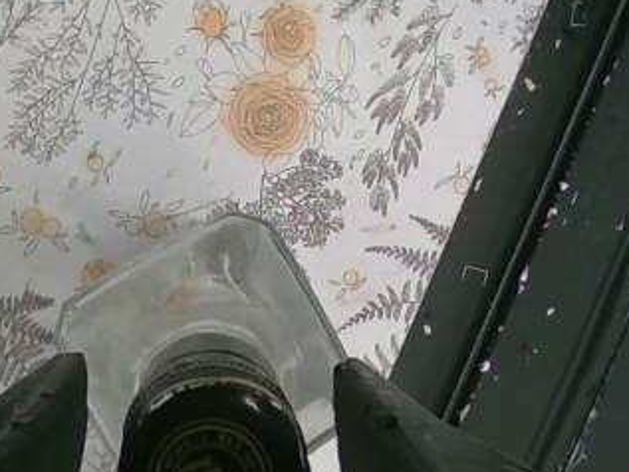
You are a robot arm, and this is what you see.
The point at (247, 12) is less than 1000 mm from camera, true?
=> Yes.
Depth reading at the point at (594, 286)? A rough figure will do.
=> ~417 mm.
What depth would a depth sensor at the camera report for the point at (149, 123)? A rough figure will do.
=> ~380 mm.
